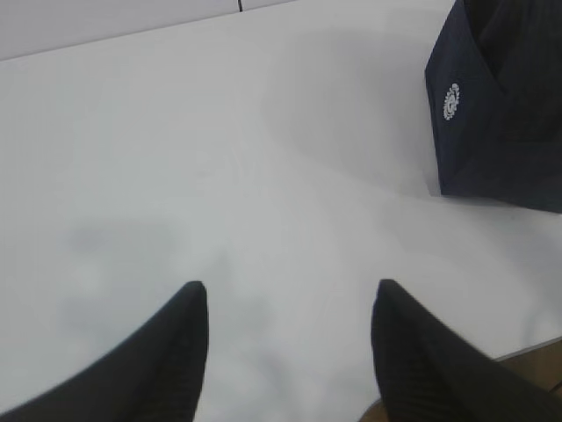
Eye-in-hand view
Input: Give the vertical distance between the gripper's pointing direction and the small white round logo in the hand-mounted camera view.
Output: up 0.006 m
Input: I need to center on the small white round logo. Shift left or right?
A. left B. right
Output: B
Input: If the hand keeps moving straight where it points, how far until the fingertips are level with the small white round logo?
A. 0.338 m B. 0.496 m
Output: A
